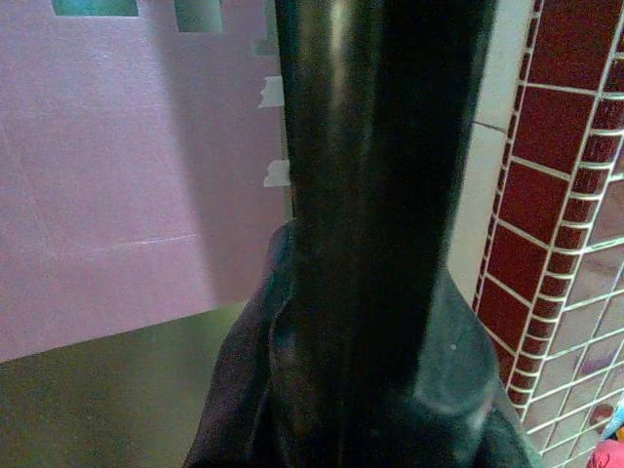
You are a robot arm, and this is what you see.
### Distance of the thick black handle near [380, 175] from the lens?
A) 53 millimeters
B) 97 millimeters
A

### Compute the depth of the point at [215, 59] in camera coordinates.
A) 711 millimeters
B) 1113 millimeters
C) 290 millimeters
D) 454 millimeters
D

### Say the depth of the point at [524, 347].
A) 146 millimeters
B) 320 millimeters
B

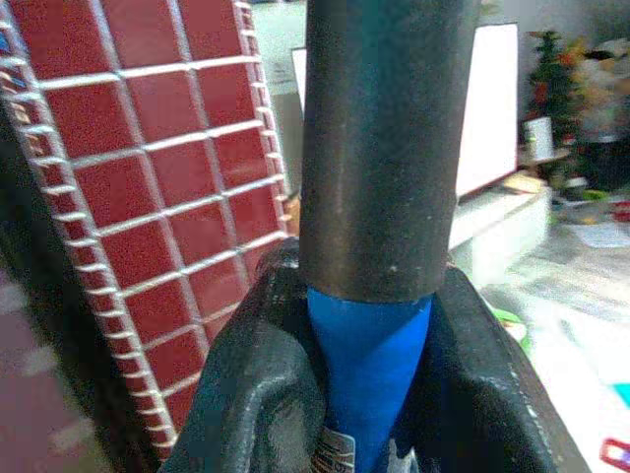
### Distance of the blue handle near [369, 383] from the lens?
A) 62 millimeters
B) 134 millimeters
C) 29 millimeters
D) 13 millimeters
A

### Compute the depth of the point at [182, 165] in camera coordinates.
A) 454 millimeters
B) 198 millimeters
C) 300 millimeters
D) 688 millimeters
C

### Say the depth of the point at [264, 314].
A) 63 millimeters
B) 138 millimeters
A

